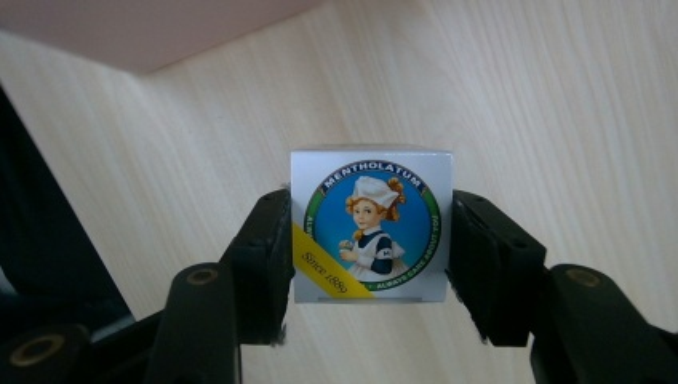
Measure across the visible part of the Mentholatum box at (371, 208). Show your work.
True size ≈ 4.1 cm
Edges: (371, 146), (371, 301)
Size in the image = 301 − 146 = 155 px
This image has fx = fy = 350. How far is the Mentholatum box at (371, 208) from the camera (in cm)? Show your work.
Depth = focal length × true size ÷ size in the image = 350 × 4.1 ÷ 155 = 9.3 cm
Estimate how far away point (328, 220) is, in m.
0.09
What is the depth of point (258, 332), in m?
0.07
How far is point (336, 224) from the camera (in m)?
0.09
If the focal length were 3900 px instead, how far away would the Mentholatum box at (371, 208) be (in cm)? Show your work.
Depth = focal length × true size ÷ size in the image = 3900 × 4.1 ÷ 155 = 103.2 cm
